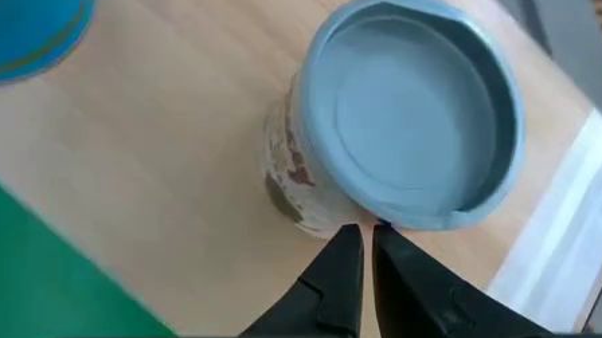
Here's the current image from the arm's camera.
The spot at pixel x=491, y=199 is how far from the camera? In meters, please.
0.11m.
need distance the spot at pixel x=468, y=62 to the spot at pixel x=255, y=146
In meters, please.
I get 0.08m.
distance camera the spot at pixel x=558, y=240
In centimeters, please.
About 18cm.
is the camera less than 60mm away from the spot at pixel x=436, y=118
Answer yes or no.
no
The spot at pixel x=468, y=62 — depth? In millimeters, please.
Estimated at 119mm.
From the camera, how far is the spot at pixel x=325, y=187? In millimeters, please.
Around 108mm.
